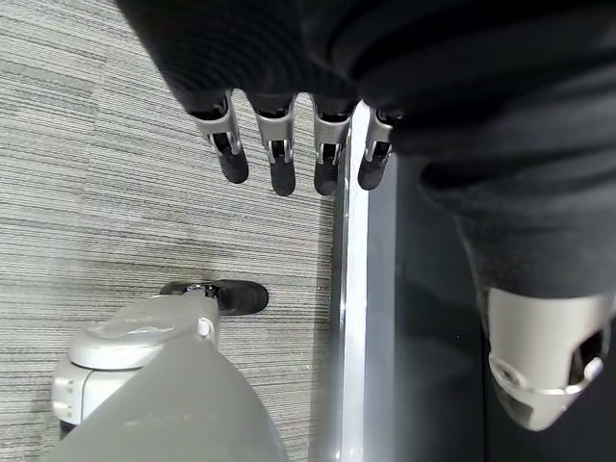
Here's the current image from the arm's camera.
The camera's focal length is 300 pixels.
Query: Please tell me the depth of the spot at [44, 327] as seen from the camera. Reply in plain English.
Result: The camera sees the spot at [44, 327] at a depth of 45.9 cm.
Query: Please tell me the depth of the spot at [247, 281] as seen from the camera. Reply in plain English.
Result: The camera sees the spot at [247, 281] at a depth of 57.1 cm.
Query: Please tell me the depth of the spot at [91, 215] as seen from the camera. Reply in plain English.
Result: The camera sees the spot at [91, 215] at a depth of 49.0 cm.
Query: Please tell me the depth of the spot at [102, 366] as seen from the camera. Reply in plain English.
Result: The camera sees the spot at [102, 366] at a depth of 20.0 cm.
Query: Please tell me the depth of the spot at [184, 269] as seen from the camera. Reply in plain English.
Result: The camera sees the spot at [184, 269] at a depth of 53.4 cm.
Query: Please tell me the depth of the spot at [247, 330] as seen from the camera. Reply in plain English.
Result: The camera sees the spot at [247, 330] at a depth of 56.8 cm.
